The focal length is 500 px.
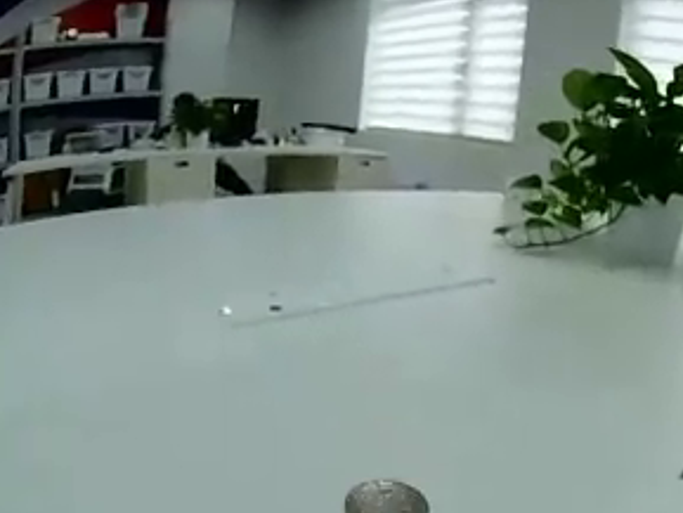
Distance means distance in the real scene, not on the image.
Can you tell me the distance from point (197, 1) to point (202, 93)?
105.1 centimetres

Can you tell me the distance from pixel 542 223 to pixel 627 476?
486 millimetres

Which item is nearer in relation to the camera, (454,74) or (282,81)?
(454,74)

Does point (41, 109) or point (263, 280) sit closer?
point (263, 280)

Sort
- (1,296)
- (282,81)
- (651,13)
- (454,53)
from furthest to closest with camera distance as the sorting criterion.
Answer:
1. (282,81)
2. (454,53)
3. (651,13)
4. (1,296)

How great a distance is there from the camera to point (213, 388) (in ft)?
0.876

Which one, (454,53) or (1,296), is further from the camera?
(454,53)

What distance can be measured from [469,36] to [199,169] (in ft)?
6.574

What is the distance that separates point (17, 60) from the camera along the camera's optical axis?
375.9 centimetres

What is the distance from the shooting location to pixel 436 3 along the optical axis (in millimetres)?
3421

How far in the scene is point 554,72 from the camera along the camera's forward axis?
2.595 metres

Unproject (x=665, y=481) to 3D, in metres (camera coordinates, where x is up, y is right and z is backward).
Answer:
(-0.107, 0.165, -0.195)

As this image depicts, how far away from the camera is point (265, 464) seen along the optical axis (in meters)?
0.205

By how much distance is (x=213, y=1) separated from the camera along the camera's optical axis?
4750 millimetres

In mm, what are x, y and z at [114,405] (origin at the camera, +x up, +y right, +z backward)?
(-75, -124, -242)

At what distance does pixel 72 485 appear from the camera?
0.582ft

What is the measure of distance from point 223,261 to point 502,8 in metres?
3.151

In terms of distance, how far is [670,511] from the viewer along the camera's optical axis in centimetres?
17.2

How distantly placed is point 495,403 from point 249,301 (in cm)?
21.7

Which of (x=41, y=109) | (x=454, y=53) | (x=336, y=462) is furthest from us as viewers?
(x=41, y=109)

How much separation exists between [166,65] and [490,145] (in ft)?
11.037

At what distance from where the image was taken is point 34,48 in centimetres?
378.7

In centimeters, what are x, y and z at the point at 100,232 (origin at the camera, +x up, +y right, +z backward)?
(4.7, -34.0, -65.2)
